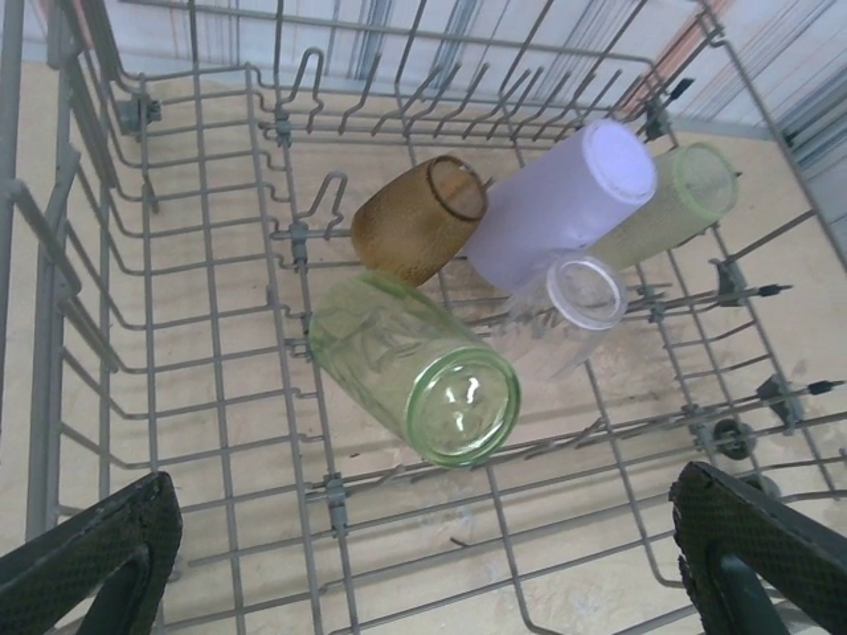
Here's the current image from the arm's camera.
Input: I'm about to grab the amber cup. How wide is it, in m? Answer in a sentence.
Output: The span of the amber cup from edge to edge is 0.065 m.
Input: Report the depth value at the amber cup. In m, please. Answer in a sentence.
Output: The amber cup lies at roughly 0.330 m from the camera.
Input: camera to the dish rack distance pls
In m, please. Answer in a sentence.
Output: By my estimate, the dish rack is 0.371 m from the camera.
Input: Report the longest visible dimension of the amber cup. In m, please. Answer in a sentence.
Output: The actual length of the amber cup is close to 0.095 m.
